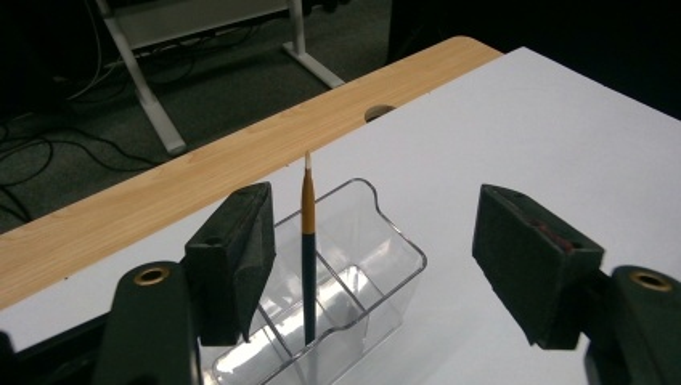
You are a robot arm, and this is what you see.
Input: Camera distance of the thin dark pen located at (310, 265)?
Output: 186 millimeters
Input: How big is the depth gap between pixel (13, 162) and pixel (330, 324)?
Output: 1029 millimeters
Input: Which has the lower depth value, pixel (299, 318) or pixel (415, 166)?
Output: pixel (299, 318)
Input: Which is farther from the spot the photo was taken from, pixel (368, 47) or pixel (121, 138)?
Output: pixel (368, 47)
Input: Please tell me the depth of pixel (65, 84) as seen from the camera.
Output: 1520 millimeters
